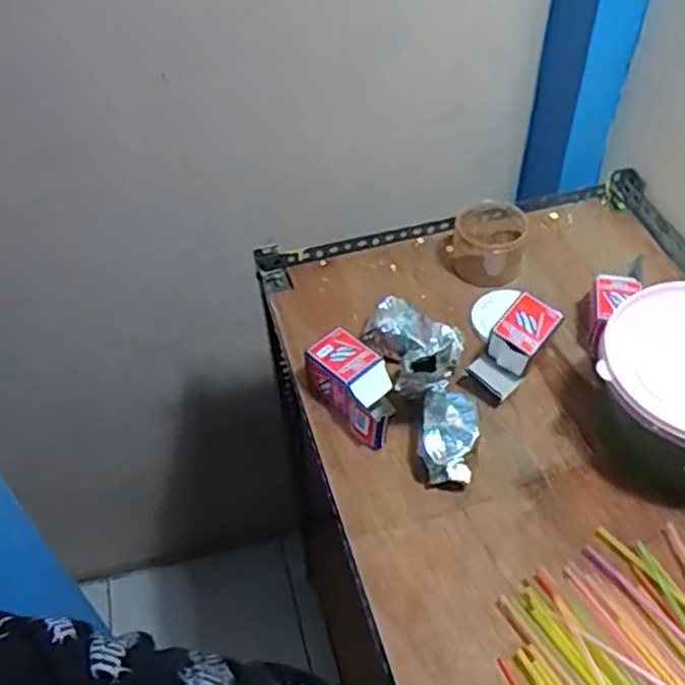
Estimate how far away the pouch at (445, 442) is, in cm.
72.2
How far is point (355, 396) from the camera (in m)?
0.732
